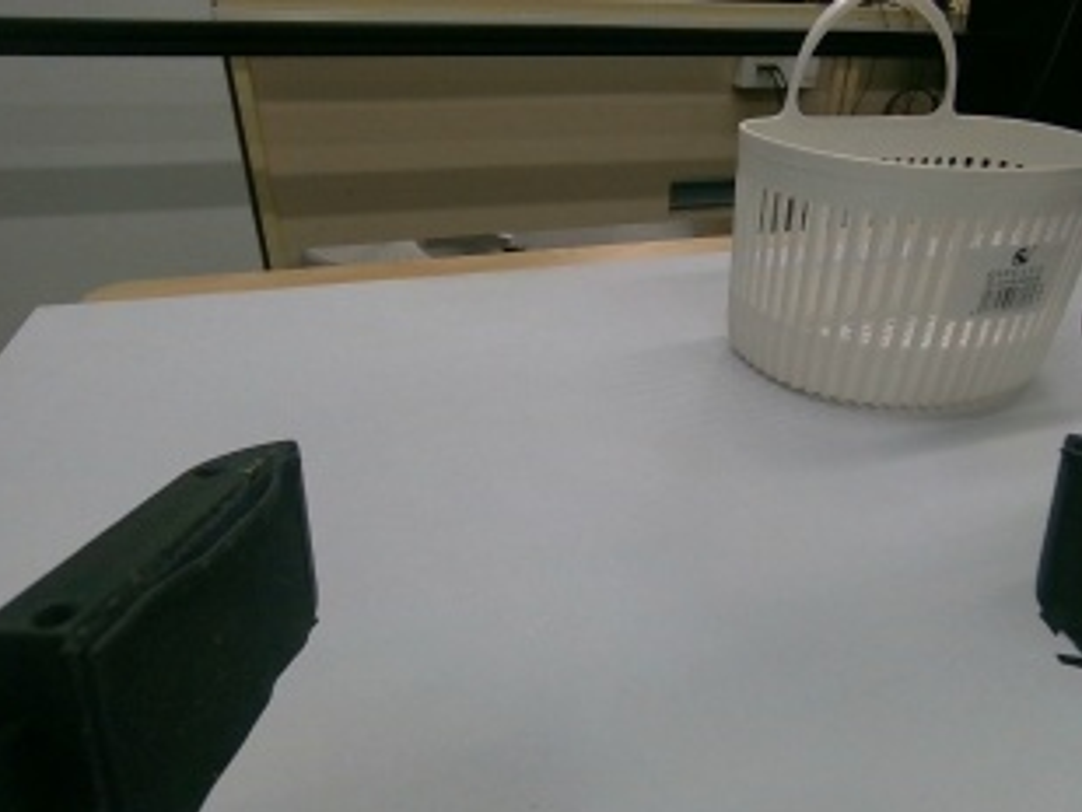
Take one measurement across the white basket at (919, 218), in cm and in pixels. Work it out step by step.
Real size ≈ 14.7 cm
Edges: (740, 145), (1074, 282)
Size in pixels = √((1074 - 740)² + (282 - 145)²) = 361 px
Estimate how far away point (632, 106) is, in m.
1.481
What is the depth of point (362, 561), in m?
0.230
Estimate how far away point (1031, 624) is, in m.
0.215
